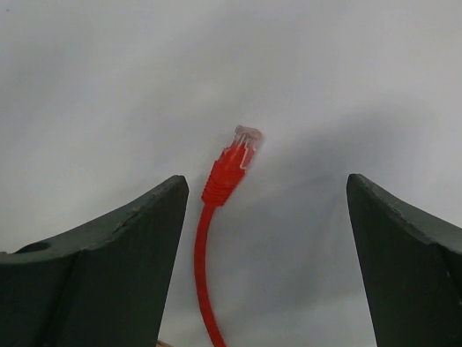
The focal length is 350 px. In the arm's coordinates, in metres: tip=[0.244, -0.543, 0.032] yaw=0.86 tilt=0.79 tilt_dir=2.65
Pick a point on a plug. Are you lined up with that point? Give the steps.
Plug: at (230, 166)
Going straight down, the gripper lands at: (272, 178)
Error right in the picture ~ -0.018 m
Error up in the picture ~ 0.007 m
Picture right, in the arm's axes = (cos(yaw), sin(yaw)) = (cos(0.86), sin(0.86)) = (0.652, 0.758)
Picture up, in the arm's axes = (-sin(yaw), cos(yaw)) = (-0.758, 0.652)
Move = error right * picture right + error up * picture up = -0.018 * (0.652, 0.758) + 0.007 * (-0.758, 0.652) = (-0.017, -0.009) m
Goal = tip + move = (0.244, -0.543) + (-0.017, -0.009) = (0.227, -0.552) m
Distance to move = sqrt((-0.017)**2 + (-0.009)**2) = 0.019 m
Lined up (within 0.02 m)? 0.019 < 0.02, so yes
